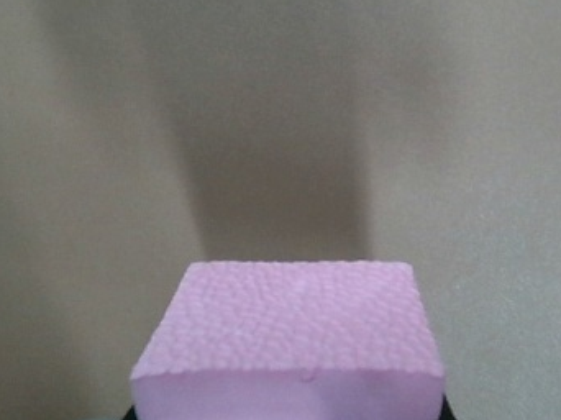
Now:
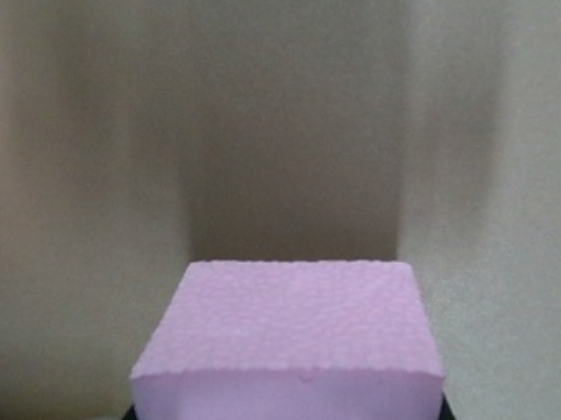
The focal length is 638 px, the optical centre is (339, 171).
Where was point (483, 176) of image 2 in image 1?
hidden
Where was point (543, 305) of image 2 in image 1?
out of view
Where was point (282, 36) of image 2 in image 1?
[6, 355]
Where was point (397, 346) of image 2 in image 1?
moved
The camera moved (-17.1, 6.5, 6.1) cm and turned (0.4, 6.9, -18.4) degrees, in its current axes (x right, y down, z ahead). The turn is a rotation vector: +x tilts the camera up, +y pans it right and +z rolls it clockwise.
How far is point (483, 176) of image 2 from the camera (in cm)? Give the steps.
In image 1: hidden, so can't triangulate
Depth ≈ 18.9 cm
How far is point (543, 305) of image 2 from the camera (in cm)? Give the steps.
In image 1: out of view, so can't triangulate
Depth ≈ 19.5 cm
